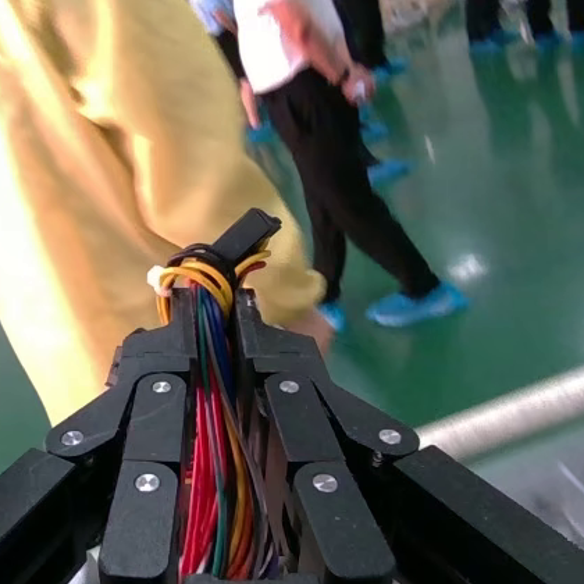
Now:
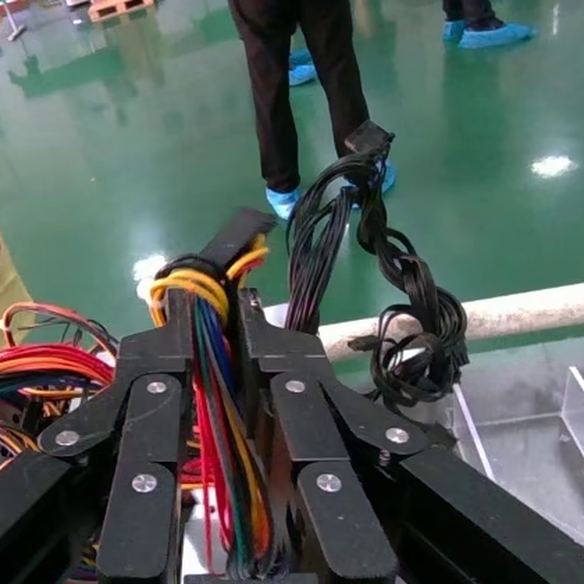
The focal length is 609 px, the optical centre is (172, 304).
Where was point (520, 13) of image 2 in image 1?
[398, 148]
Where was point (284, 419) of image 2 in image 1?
on the gripper
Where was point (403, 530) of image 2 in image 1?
on the gripper
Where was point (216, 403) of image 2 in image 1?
moved
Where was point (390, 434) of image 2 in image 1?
on the gripper
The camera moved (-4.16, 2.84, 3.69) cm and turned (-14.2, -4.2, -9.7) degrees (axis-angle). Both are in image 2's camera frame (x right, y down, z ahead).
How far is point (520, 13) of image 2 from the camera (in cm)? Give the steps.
In image 1: (398, 148)
Lens distortion: small
Without the rotation = (398, 148) rotated by (14.2, 4.2, 9.7) degrees = (515, 16)
Shift in x = 515 - 520 = -5 px, too small to triangulate
Estimated depth ≈ 325.0 cm
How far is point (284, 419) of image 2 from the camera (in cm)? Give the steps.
In image 1: it moves with the camera, so can't triangulate
Estimated depth ≈ 10.5 cm
